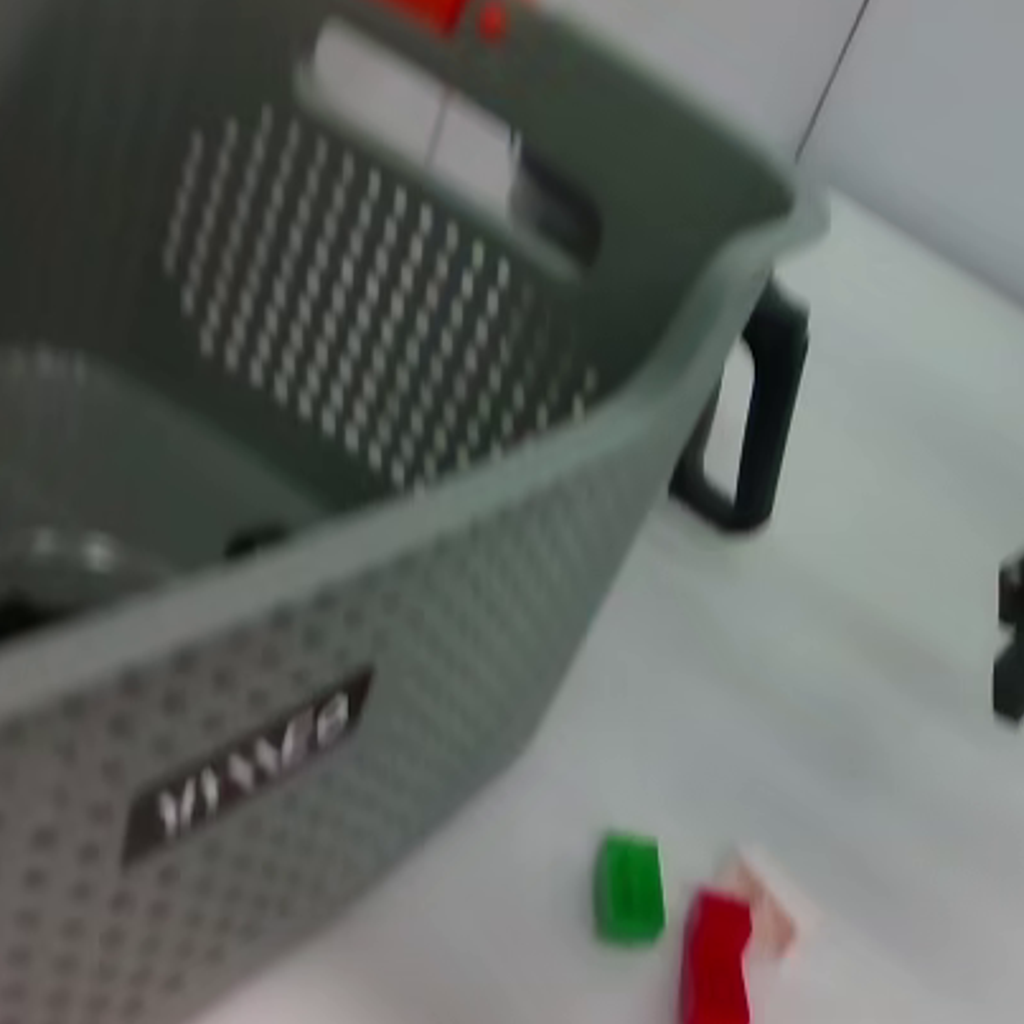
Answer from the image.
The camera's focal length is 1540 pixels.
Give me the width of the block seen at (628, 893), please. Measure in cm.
The block seen at (628, 893) measures 1.8 centimeters across.
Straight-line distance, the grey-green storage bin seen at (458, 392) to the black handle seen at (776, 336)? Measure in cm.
A string stretched from the grey-green storage bin seen at (458, 392) to the black handle seen at (776, 336) would measure 11.9 centimeters.
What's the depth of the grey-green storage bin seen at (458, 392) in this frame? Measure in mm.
The range from the camera to the grey-green storage bin seen at (458, 392) is 472 millimeters.
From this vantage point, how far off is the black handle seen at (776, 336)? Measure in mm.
Along the camera's viewing axis, the black handle seen at (776, 336) is 533 millimeters out.
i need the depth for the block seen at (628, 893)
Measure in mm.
Along the camera's viewing axis, the block seen at (628, 893) is 429 millimeters out.
